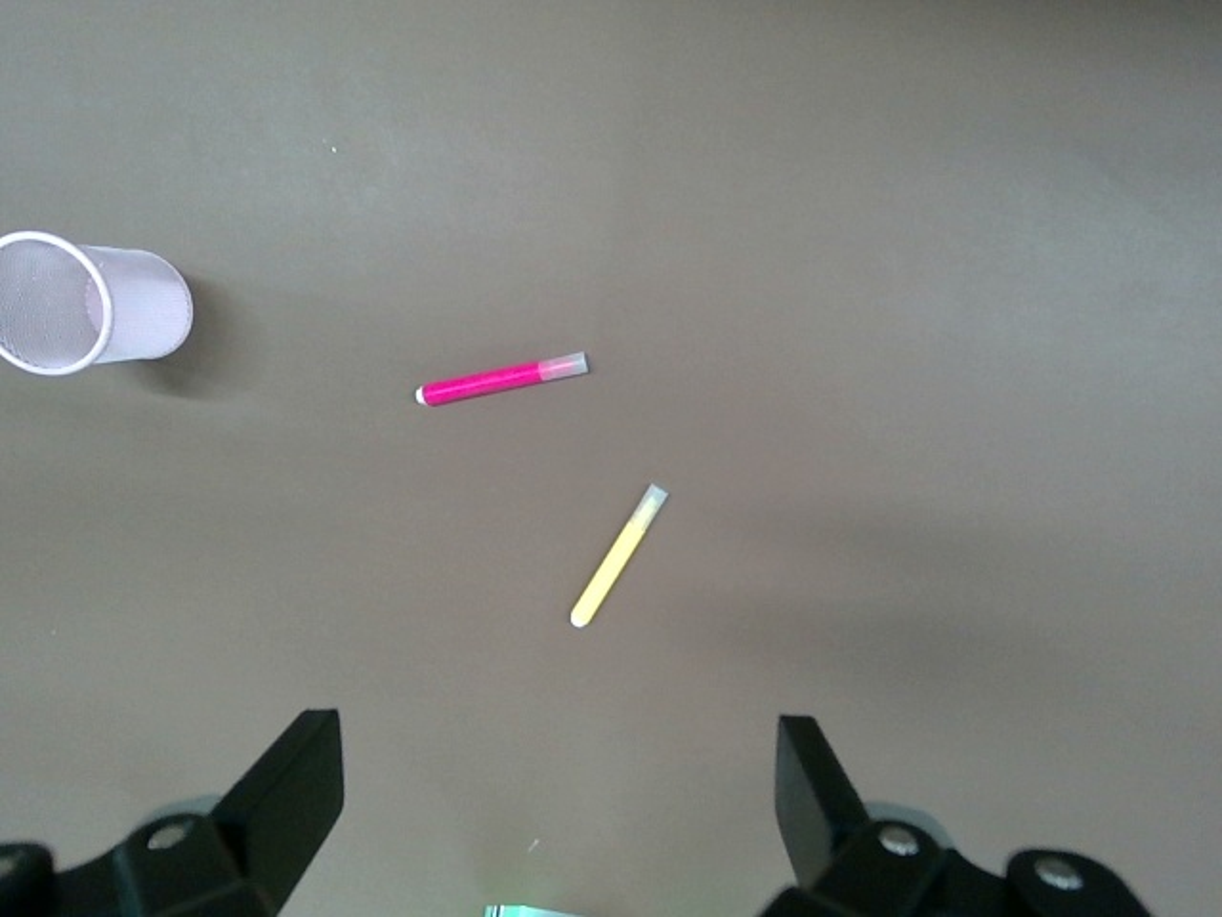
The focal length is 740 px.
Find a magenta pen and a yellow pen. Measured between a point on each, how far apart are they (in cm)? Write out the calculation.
Magenta pen: at (501, 383), depth ≈ 56.9 cm
Yellow pen: at (621, 554), depth ≈ 59.3 cm
Gap in the image plane ≈ 16.4 cm
Depth gap = 59.3 - 56.9 = 2.4 cm
Straight-line distance = √(gap in the image plane² + depth gap²) = √(16.4² + 2.4²) = 16.6 cm
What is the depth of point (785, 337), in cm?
56.1
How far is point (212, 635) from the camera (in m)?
0.626
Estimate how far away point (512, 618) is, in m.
0.614
